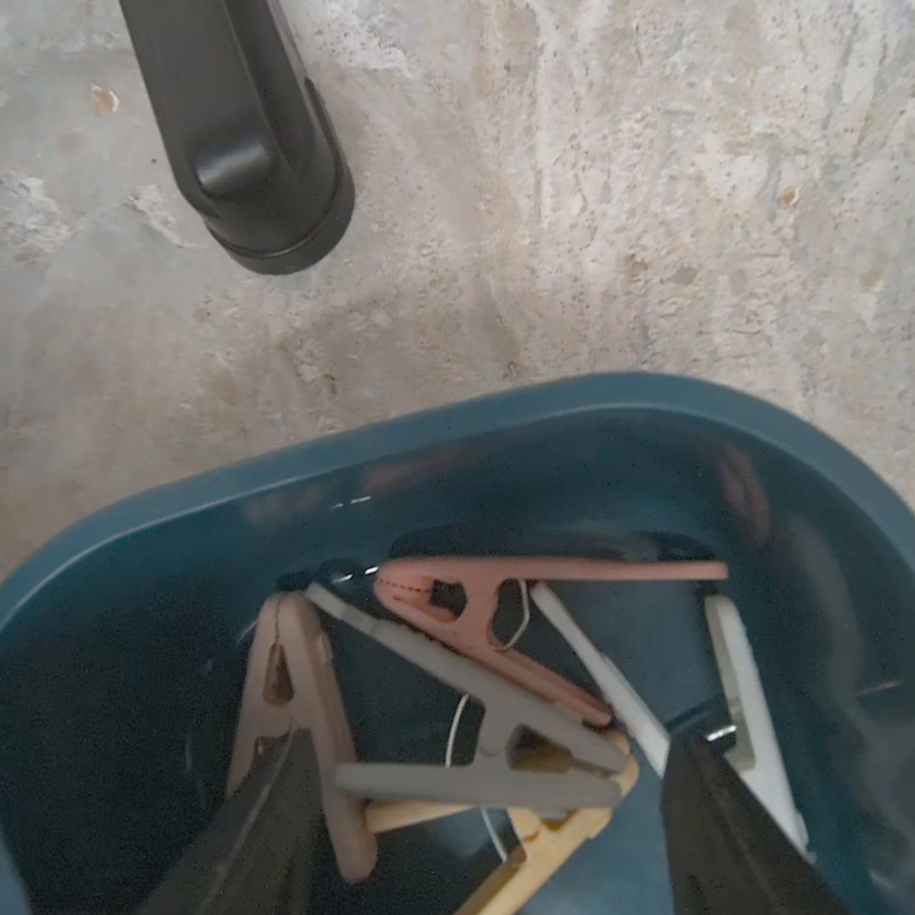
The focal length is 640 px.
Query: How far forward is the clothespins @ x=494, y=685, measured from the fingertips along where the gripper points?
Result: 0.034 meters.
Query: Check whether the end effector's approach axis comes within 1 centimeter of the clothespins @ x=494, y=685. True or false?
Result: False.
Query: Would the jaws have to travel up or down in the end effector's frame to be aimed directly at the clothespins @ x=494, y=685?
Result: Down.
